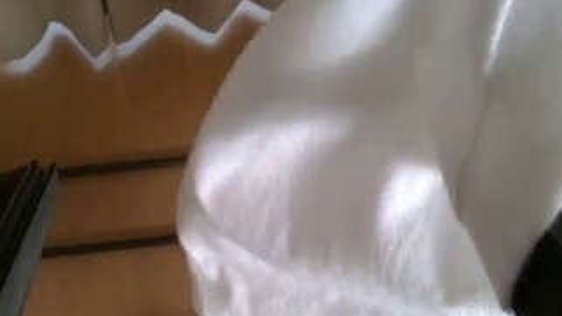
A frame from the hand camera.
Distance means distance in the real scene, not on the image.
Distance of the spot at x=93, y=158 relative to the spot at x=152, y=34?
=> 311 mm
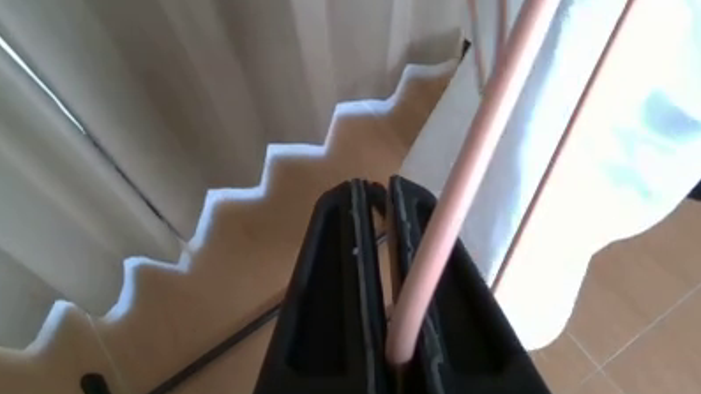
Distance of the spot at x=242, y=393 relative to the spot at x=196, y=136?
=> 532 mm
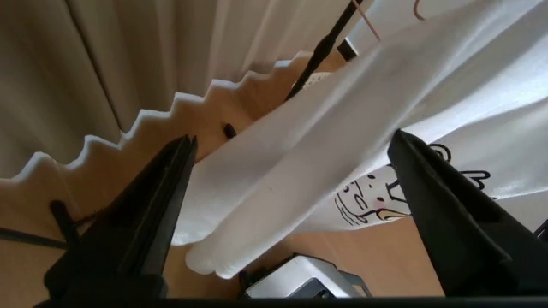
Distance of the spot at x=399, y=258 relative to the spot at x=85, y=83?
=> 1517 mm
